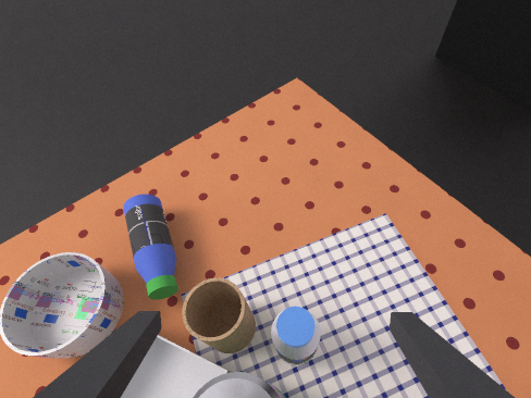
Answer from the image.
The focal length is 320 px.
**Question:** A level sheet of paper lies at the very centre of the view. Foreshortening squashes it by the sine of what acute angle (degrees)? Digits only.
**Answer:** 56

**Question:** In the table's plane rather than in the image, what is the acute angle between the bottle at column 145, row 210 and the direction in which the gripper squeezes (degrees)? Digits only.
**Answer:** 67

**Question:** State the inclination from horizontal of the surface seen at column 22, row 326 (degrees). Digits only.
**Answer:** 87

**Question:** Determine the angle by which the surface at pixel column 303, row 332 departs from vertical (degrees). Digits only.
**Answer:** 90

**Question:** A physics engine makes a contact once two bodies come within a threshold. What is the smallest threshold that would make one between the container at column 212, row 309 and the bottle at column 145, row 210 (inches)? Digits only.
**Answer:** 1.6

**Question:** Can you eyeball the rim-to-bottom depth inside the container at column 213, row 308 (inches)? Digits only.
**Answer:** 2.8

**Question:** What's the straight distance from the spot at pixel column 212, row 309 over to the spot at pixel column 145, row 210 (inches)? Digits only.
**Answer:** 5.4

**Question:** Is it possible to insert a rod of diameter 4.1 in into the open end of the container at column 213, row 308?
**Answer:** No.

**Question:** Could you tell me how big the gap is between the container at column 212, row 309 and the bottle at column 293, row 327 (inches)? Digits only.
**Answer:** 0.9

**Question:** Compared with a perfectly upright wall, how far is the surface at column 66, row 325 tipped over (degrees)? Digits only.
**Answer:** 90

